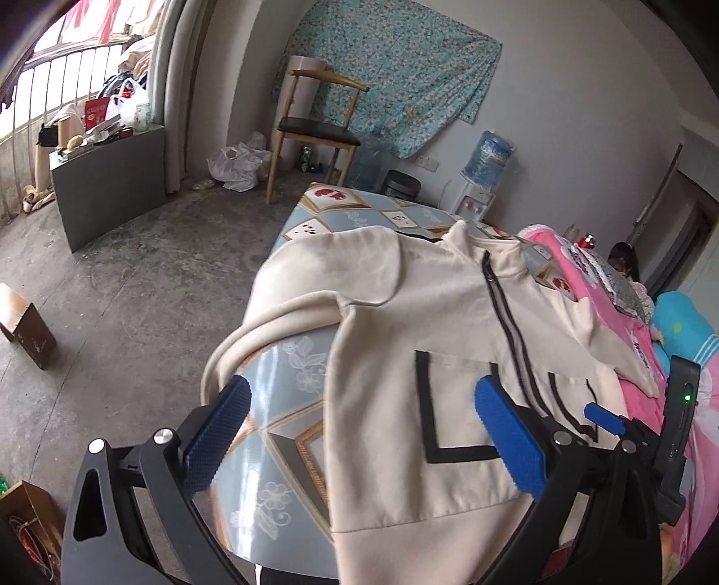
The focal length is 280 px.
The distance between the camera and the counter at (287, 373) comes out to 235 millimeters.
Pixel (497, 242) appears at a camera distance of 521 millimeters.
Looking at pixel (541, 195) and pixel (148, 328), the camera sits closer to pixel (148, 328).
